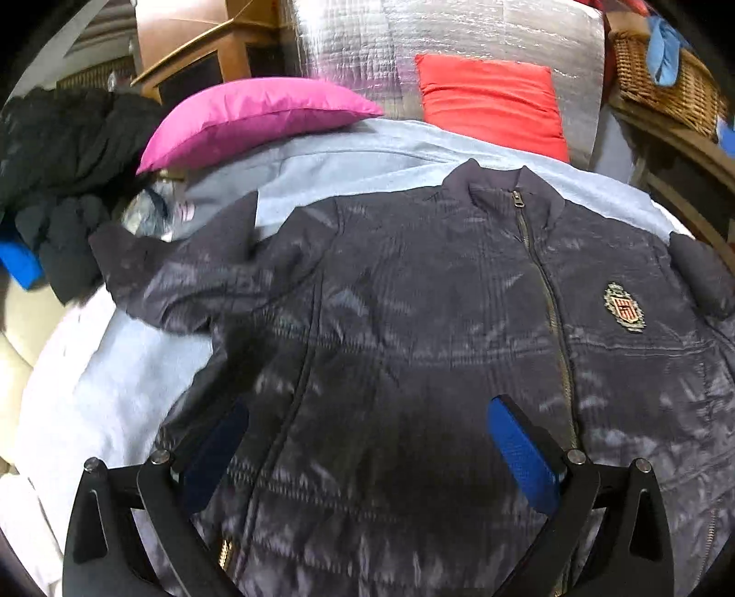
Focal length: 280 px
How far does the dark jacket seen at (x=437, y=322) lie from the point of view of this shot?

Approx. 18.0 centimeters

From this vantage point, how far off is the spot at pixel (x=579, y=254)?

Approx. 21.4 centimeters

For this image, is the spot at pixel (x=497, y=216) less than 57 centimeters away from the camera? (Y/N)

Y

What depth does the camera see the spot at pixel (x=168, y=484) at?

Approx. 5.2 centimeters

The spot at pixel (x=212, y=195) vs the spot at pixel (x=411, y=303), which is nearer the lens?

The spot at pixel (x=411, y=303)

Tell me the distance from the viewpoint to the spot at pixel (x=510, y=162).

Approx. 41.8 centimeters

